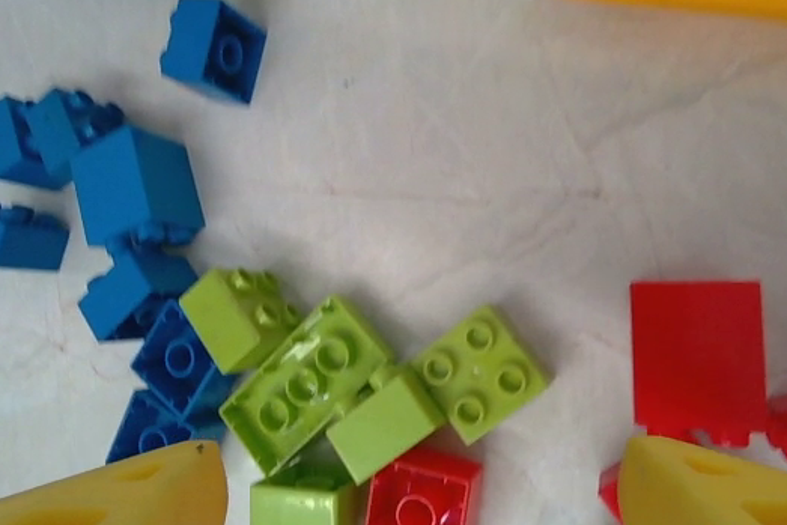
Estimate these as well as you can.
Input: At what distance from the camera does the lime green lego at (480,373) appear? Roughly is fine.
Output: 18 centimetres
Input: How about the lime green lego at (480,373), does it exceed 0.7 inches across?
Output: yes
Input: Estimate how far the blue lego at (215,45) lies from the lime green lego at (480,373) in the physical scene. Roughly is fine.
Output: 15 centimetres
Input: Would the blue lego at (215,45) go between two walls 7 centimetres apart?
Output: yes
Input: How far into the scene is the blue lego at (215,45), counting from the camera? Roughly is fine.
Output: 22 centimetres
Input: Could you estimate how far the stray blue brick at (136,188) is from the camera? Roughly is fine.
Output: 22 centimetres
